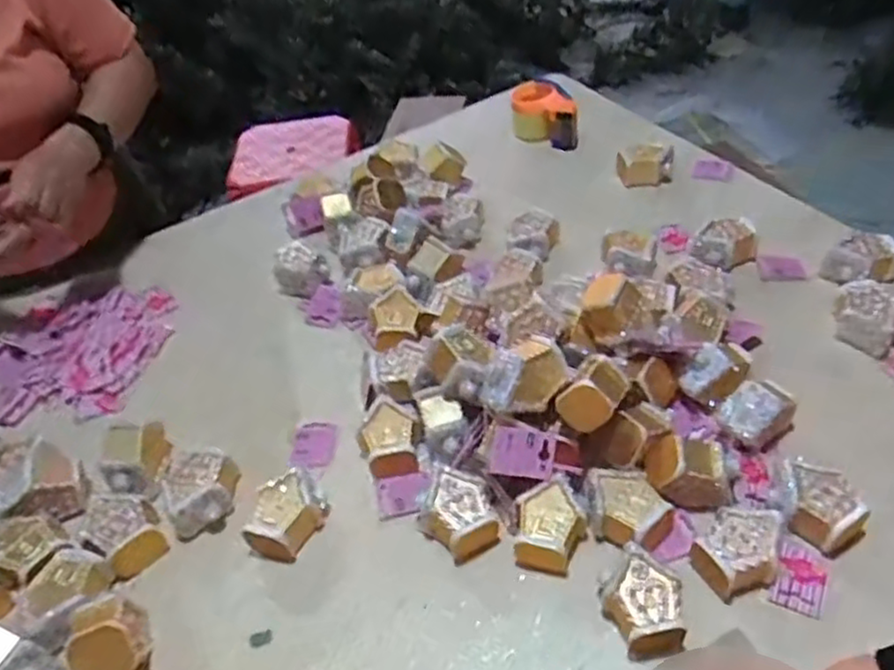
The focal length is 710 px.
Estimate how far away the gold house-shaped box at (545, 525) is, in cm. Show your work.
Edges: (556, 475), (556, 575)
Physical size ~ 9.6 cm
Size in the image = 575 - 475 = 100 px
Depth = focal length * physical size / size in the image = 710 * 9.6 / 100 = 68.2 cm
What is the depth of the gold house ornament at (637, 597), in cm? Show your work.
Edges: (639, 549), (639, 660)
Physical size ~ 9.7 cm
Size in the image = 660 - 549 = 111 px
Depth = focal length * physical size / size in the image = 710 * 9.7 / 111 = 62.0 cm
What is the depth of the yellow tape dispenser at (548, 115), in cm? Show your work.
Edges: (552, 81), (552, 147)
Physical size ~ 11.0 cm
Size in the image = 147 - 81 = 66 px
Depth = focal length * physical size / size in the image = 710 * 11.0 / 66 = 118.3 cm
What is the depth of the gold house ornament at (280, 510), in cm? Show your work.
Edges: (313, 479), (254, 552)
Physical size ~ 9.4 cm
Size in the image = sqrt((313 - 254)**2 + (552 - 479)**2) = 94 px
Depth = focal length * physical size / size in the image = 710 * 9.4 / 94 = 71.0 cm
